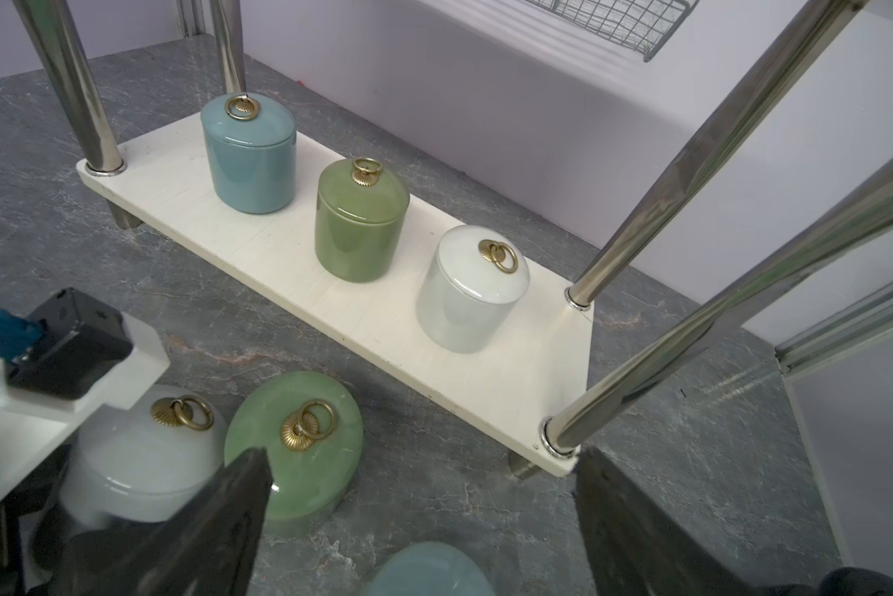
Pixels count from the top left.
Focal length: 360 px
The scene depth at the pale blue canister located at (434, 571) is 20.1 centimeters.
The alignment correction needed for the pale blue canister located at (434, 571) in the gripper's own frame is 0.9 centimeters to the right and 14.5 centimeters down.
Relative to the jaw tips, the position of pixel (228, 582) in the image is lower.
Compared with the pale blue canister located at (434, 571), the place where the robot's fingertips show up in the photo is higher.
